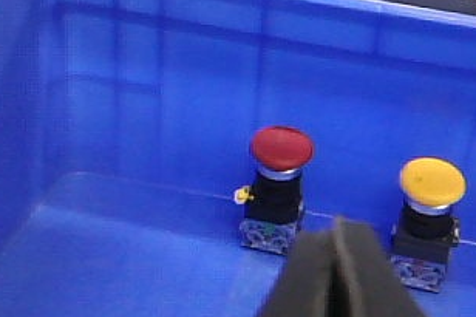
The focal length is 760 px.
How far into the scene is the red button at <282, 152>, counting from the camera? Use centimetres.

43.3 centimetres from the camera.

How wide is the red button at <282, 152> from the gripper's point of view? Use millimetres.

About 37 millimetres, judging by the image.

